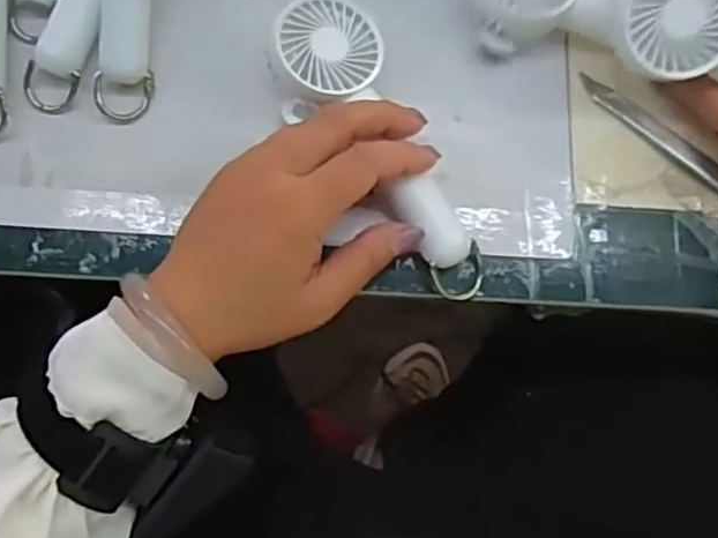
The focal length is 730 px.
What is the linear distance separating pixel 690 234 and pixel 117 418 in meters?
0.290

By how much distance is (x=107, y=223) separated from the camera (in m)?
0.364

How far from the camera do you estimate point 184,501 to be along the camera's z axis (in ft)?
1.171

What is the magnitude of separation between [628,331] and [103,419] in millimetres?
384

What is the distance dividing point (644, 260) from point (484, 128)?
4.05 inches

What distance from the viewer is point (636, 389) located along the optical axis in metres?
0.544

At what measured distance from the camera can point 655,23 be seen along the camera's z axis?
1.106ft

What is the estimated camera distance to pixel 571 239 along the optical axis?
38.2 cm

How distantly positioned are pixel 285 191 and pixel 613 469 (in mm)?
353

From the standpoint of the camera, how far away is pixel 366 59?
1.170 ft

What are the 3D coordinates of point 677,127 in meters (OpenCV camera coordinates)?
(0.165, -0.077, 0.390)

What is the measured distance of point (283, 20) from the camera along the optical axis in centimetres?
34.6

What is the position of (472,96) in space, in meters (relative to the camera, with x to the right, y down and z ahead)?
(0.059, -0.093, 0.383)

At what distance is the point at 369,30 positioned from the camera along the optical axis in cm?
36.3

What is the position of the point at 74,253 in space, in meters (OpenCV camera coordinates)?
(-0.143, -0.010, 0.360)

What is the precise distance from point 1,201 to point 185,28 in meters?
0.130

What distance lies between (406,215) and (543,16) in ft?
0.401

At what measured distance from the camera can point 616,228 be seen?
0.386 meters
